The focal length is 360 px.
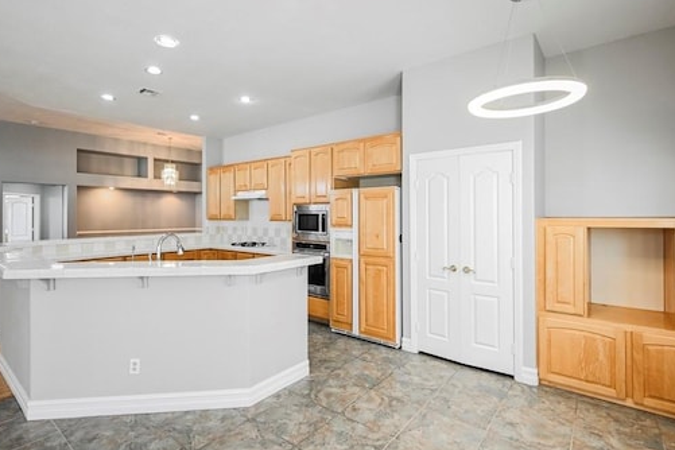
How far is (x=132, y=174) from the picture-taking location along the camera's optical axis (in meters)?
9.12

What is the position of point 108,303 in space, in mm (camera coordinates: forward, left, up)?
(2552, 1657, -564)

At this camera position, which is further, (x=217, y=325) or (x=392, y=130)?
(x=392, y=130)

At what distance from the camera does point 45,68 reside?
359cm

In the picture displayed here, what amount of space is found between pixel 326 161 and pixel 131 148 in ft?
21.4

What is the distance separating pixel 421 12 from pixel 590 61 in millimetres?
1804

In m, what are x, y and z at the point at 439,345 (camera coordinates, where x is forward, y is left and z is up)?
(3.65, -1.00, -1.19)

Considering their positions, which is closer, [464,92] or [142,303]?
[142,303]

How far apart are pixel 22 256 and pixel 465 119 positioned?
4.47 meters

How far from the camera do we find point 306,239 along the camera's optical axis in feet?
16.3

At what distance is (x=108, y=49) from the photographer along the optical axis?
3.18 m

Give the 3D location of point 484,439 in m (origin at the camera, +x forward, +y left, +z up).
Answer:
(2.40, -0.94, -1.37)

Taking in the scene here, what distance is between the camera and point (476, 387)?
3106mm

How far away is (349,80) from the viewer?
405 cm

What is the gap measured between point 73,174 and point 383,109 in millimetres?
7316

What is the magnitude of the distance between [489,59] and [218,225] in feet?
18.3

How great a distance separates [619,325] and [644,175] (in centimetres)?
129

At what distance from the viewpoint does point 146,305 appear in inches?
102

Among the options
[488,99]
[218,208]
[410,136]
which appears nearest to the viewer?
[488,99]

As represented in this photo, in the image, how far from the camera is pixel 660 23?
2944 mm

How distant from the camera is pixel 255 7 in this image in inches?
102

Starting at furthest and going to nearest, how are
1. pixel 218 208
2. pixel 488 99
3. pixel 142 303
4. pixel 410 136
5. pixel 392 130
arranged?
1. pixel 218 208
2. pixel 392 130
3. pixel 410 136
4. pixel 142 303
5. pixel 488 99

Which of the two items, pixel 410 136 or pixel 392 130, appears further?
pixel 392 130
